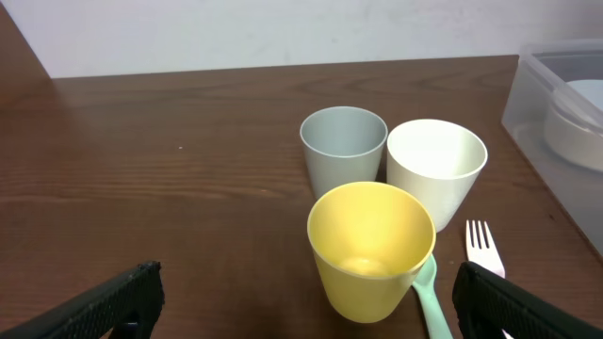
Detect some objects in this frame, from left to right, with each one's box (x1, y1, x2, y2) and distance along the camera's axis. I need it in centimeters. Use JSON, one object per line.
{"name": "gray cup", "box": [300, 106, 387, 199], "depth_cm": 31.8}
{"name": "yellow cup", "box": [307, 182, 436, 323], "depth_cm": 24.6}
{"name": "white cup", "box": [387, 120, 487, 232], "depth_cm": 28.2}
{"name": "mint green spoon", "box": [413, 255, 453, 339], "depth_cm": 21.1}
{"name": "white fork", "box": [465, 220, 505, 279], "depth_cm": 26.1}
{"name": "clear plastic bin", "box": [502, 40, 603, 254], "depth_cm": 29.5}
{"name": "white bowl", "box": [544, 80, 603, 171], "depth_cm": 27.1}

